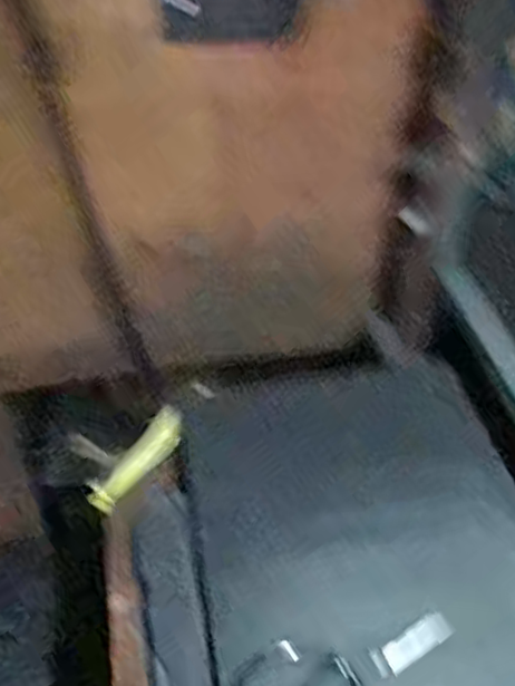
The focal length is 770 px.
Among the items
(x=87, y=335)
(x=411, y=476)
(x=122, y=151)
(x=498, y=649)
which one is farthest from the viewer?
(x=87, y=335)

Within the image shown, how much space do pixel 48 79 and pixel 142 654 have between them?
654 mm

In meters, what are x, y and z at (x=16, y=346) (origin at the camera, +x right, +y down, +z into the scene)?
(-0.362, 0.006, 1.175)

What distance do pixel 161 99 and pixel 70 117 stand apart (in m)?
0.113

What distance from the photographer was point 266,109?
1018 mm

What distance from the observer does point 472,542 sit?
0.680 metres

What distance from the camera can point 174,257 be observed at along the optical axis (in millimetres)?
1171

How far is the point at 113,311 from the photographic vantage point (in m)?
1.176

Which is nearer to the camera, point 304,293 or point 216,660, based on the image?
point 216,660

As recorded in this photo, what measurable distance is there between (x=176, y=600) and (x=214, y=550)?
0.179 feet

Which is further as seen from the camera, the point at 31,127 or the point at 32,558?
the point at 32,558

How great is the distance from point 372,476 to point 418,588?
144 millimetres

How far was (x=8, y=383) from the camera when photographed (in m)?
1.199

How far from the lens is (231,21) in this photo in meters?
0.897

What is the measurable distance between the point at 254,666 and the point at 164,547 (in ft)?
0.544

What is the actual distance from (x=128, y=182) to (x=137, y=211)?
47 mm

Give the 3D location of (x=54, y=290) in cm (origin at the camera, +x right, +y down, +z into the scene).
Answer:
(-29.6, -7.5, 114.4)

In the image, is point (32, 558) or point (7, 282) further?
point (32, 558)

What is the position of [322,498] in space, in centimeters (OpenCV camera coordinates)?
(6.5, 15.4, 74.9)

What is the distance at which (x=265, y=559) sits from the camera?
682 millimetres

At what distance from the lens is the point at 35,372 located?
120.1 centimetres

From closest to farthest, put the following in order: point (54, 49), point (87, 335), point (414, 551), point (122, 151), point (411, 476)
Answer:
point (414, 551)
point (411, 476)
point (54, 49)
point (122, 151)
point (87, 335)

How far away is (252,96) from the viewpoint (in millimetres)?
994
